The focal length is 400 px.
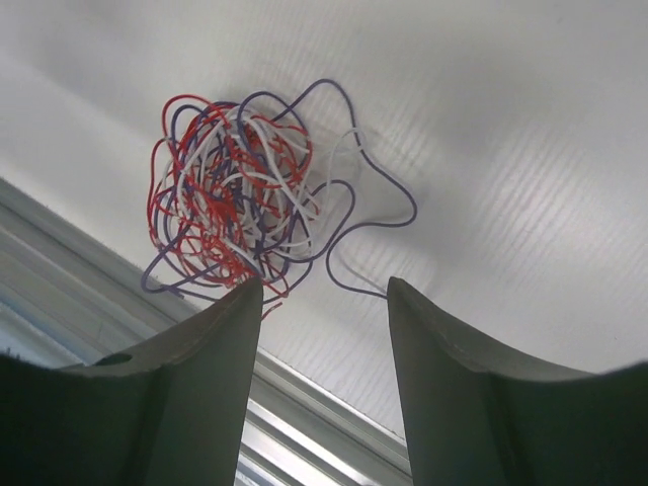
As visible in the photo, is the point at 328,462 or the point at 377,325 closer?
the point at 377,325

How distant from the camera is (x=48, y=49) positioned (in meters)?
0.254

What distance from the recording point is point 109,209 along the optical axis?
270mm

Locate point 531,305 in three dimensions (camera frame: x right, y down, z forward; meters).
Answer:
(0.107, 0.030, 0.204)

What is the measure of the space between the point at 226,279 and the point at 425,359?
0.550ft

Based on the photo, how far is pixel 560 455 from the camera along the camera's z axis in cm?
4.7

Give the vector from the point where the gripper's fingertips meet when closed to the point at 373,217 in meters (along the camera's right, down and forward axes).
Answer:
(0.028, -0.035, 0.069)

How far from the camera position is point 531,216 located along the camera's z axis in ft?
0.639

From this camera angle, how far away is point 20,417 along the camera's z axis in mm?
38

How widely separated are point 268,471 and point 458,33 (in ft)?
0.980

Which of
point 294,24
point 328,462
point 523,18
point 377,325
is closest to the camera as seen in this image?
point 523,18

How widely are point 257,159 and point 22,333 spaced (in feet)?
0.896

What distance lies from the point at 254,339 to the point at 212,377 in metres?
0.047

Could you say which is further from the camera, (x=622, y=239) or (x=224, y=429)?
(x=622, y=239)

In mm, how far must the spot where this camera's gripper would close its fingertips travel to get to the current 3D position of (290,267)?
93

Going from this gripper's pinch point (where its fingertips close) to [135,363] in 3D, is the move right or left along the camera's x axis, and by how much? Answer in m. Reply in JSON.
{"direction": "left", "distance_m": 0.033}

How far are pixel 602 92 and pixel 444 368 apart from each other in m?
0.167

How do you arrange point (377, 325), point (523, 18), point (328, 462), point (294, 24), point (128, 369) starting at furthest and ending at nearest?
point (328, 462) → point (377, 325) → point (294, 24) → point (523, 18) → point (128, 369)

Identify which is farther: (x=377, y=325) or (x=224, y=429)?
(x=377, y=325)

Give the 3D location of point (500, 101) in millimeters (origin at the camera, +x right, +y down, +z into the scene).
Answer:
(84, -70, 187)

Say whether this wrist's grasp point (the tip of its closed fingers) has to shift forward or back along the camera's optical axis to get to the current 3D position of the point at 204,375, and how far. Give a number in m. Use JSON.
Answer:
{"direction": "back", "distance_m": 0.067}

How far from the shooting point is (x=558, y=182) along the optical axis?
188mm

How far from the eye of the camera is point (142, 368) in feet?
0.225

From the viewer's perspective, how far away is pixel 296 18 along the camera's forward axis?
8.09 inches

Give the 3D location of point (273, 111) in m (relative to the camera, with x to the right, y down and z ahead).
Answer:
(-0.029, -0.076, 0.220)

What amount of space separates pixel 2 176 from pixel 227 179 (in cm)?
20.8

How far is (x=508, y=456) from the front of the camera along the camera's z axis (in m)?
0.058
